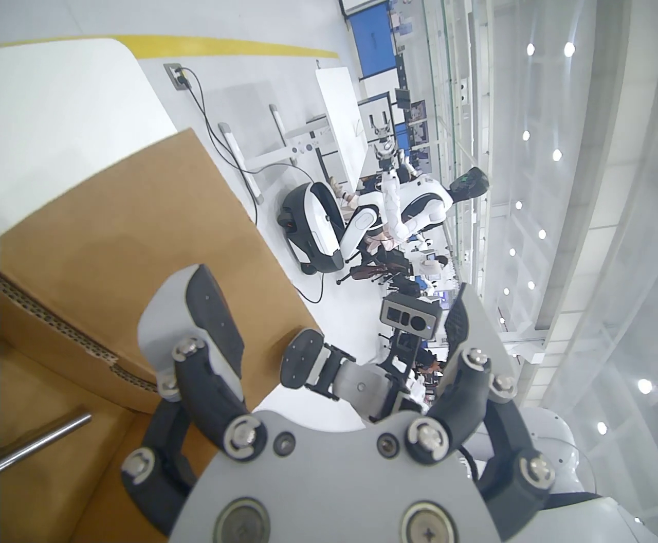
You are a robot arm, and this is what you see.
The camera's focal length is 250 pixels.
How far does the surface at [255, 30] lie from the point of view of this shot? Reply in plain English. It's roughly 1.79 metres from the lens.
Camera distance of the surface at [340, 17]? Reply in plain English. That's 4.29 metres.
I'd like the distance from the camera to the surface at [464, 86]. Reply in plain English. 5.24 metres from the camera.
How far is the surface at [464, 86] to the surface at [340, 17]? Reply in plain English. The distance is about 3.02 metres.
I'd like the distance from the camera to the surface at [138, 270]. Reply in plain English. 0.14 metres from the camera.
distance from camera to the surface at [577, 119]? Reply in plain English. Looks like 3.71 metres.
